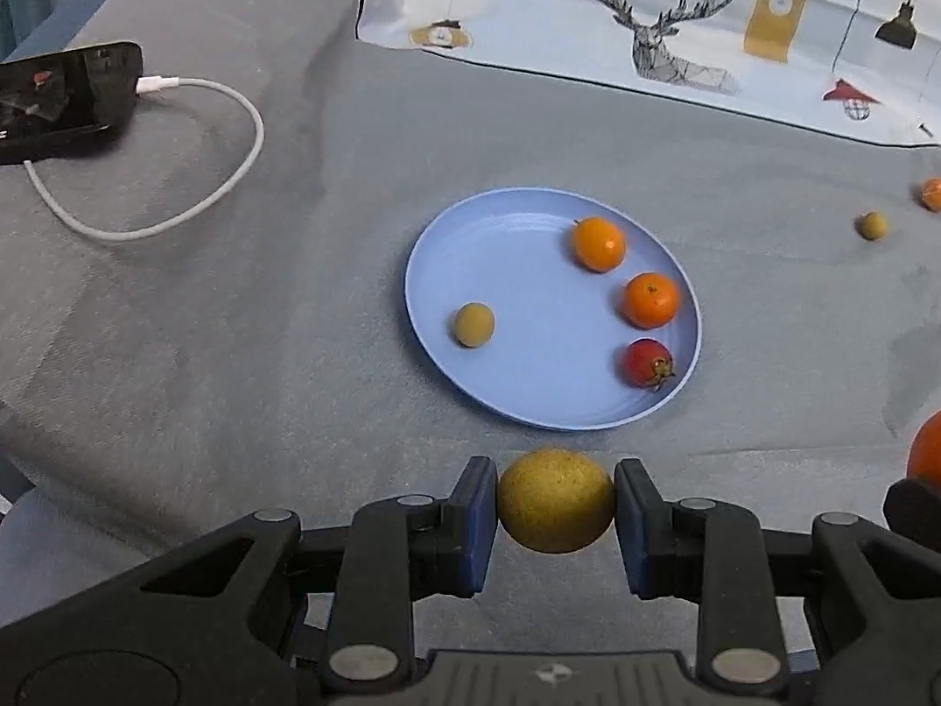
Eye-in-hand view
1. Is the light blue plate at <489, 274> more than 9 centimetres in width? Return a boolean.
true
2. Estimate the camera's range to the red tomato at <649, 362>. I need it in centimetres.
40.2 centimetres.
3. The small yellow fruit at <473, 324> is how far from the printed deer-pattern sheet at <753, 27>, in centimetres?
That's roughly 54.3 centimetres.
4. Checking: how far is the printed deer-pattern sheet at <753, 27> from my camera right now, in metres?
The printed deer-pattern sheet at <753, 27> sits about 0.698 metres away.
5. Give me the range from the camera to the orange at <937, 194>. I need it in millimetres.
About 603 millimetres from the camera.
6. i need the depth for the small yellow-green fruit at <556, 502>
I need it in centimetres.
12.8 centimetres.
